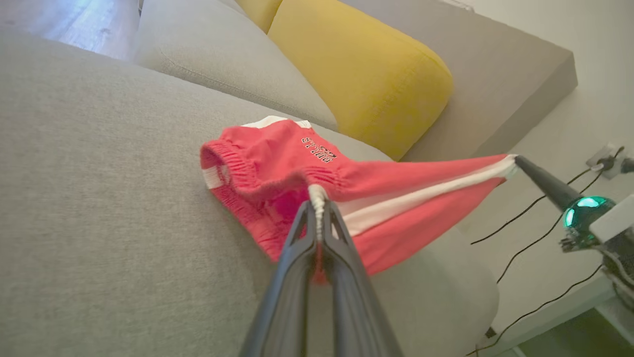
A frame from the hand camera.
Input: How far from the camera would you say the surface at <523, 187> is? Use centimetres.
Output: 91.6cm
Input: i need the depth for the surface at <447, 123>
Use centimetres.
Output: 91.3cm
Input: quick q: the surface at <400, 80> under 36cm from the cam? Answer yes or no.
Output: no
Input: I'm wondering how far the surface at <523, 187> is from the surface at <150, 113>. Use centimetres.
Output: 118.4cm
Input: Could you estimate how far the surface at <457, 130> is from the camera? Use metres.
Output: 0.884m
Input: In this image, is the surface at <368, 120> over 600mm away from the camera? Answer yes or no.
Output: yes
